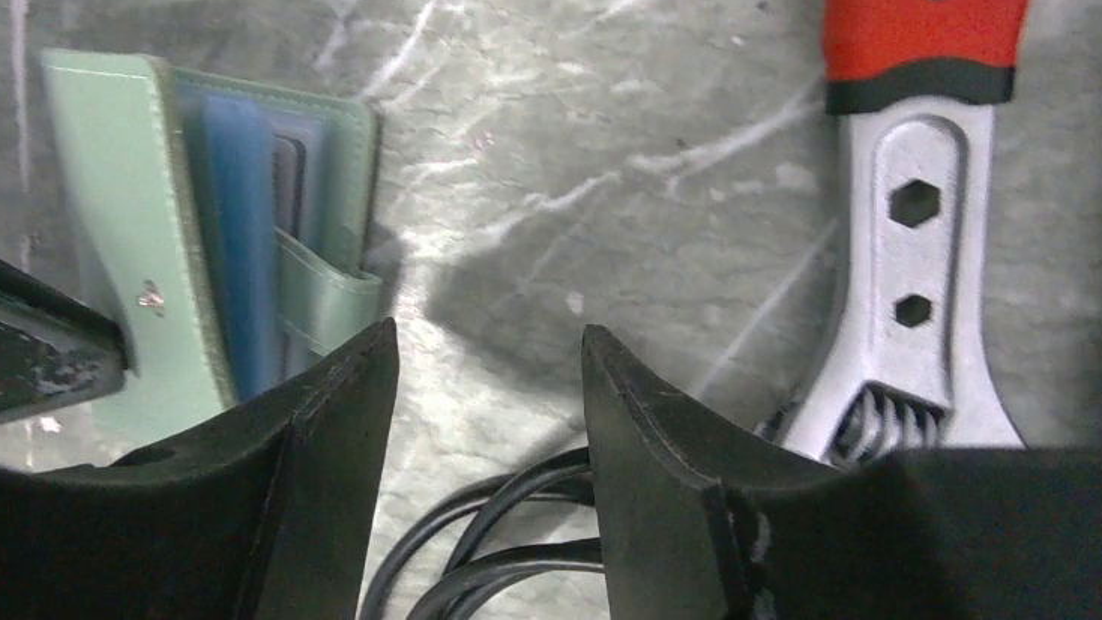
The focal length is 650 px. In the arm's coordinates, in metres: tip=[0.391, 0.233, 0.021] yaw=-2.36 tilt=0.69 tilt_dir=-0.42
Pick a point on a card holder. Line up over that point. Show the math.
Card holder: at (140, 203)
Going straight down, the gripper lands at: (499, 325)
Error right in the picture ≈ -0.072 m
Error up in the picture ≈ 0.031 m
Picture right, in the arm's axes = (cos(yaw), sin(yaw)) = (cos(-2.36), sin(-2.36)) = (-0.710, -0.704)
Picture up, in the arm's axes = (-sin(yaw), cos(yaw)) = (0.704, -0.710)
Move = error right × picture right + error up × picture up = -0.072 × (-0.710, -0.704) + 0.031 × (0.704, -0.710) = (0.073, 0.029) m
New position = tip + move = (0.391, 0.233) + (0.073, 0.029) = (0.464, 0.262) m
Length of the move = √(0.073² + 0.029²) = 0.079 m
Lined up already (within 0.02 m)? 0.079 ≥ 0.02, so no
